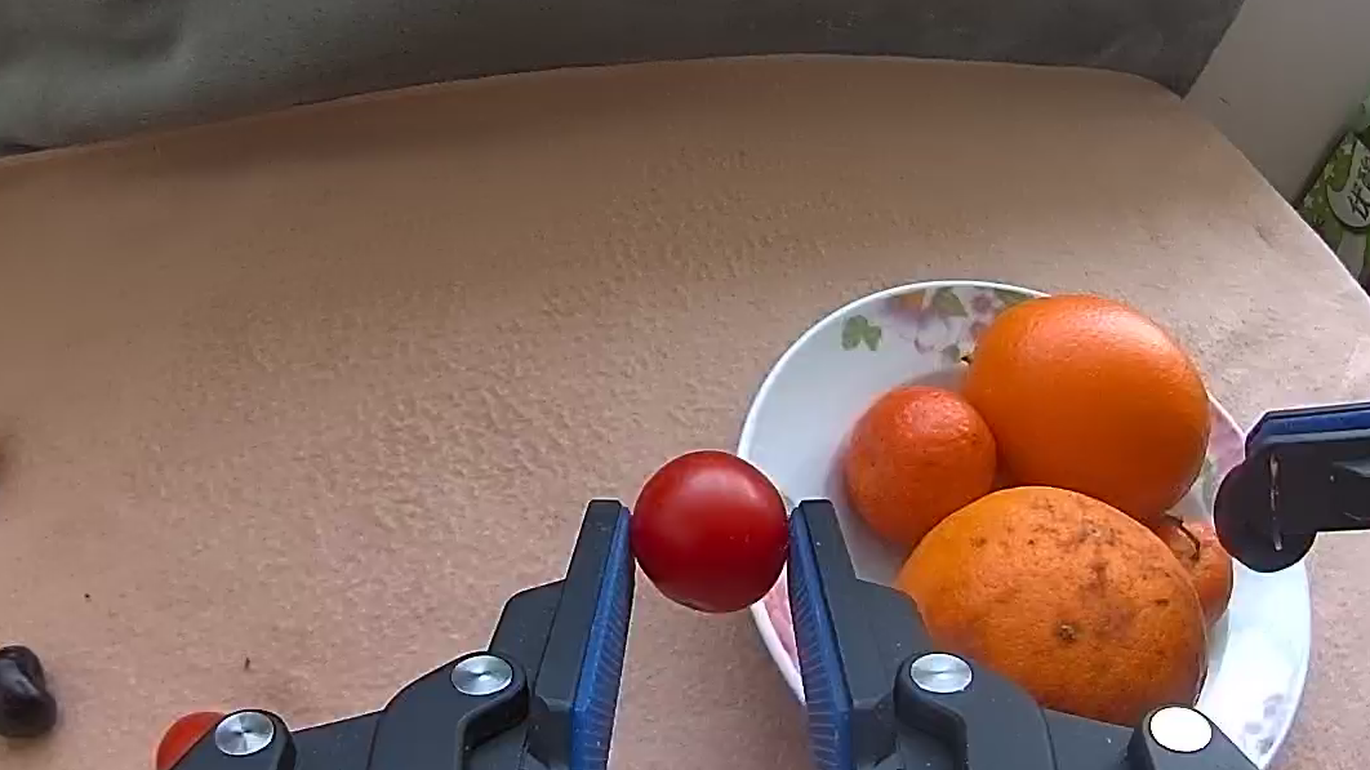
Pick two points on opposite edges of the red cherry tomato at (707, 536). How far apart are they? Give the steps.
Actual span: about 2.4 cm
Edge pixels: (675, 601), (745, 462)
Span in pixels = sqrt((745 - 675)^2 + (601 - 462)^2) = 156 px
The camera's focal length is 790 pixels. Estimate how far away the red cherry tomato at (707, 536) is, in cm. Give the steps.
Distance from the camera = focal length * actual span / span in pixels = 790 * 2.4 / 156 = 12.2 cm
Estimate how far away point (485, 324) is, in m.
0.24
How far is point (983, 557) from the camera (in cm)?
14.9
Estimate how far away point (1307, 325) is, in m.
0.33
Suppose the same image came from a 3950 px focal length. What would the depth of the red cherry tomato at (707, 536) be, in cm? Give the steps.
Distance from the camera = focal length * actual span / span in pixels = 3950 * 2.4 / 156 = 60.8 cm
